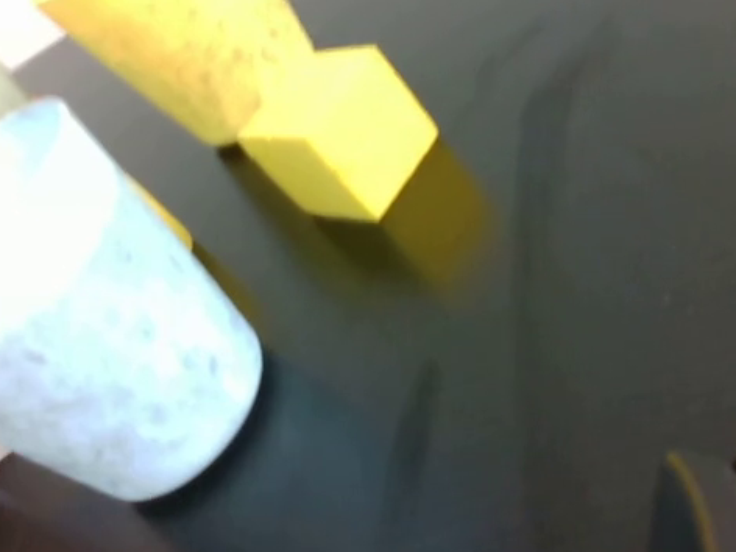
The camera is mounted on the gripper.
Q: Estimate the distance between the camera and the light blue cup at column 56, row 309. No need to be exact. Answer in a sentence.
A: The depth of the light blue cup at column 56, row 309 is 191 mm.
Q: In terms of distance to the camera, which is greater: the point at column 24, row 130 or the yellow cup at column 172, row 7? Answer in a sentence.
A: For the point at column 24, row 130 versus the yellow cup at column 172, row 7, the deeper object is the yellow cup at column 172, row 7.
Q: How far from the camera would you say the point at column 318, row 520 is? No need to be exact. Answer in a sentence.
A: In camera coordinates, the point at column 318, row 520 has a depth of 203 mm.
Q: I need to know: is the point at column 540, row 546 over 300 mm from the camera?
A: no
Q: farther from camera: the point at column 158, row 286 or the point at column 258, row 300? Answer in a sentence.
A: As for the point at column 158, row 286 and the point at column 258, row 300, the farther away is the point at column 258, row 300.
Q: I need the actual distance from the point at column 318, row 520 to the light blue cup at column 56, row 309, not the on-screen one. No need to be exact. Answer in a sentence.
A: The distance separating the point at column 318, row 520 and the light blue cup at column 56, row 309 is roughly 71 mm.
